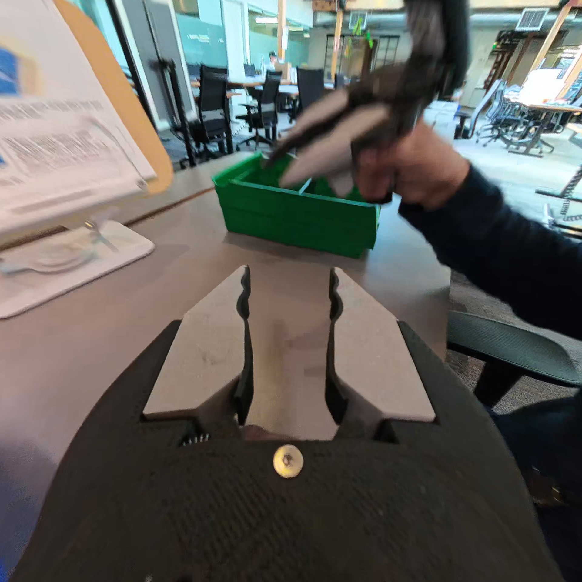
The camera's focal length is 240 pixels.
In camera coordinates, the grey table at [195, 283] has a depth of 371mm.
In camera coordinates, the green bin at [296, 217] has a depth of 416mm.
In camera coordinates, the spot at [12, 83] has a depth of 260mm.
In camera coordinates, the spot at [284, 195] has a depth of 391mm.
In camera coordinates, the spot at [525, 397] has a depth of 1059mm.
In camera coordinates, the spot at [362, 482] has a depth of 47mm.
The spot at [118, 153] is more remote from the camera than the spot at [280, 356] by 45mm.
The camera is separated from the spot at [101, 429] by 59mm.
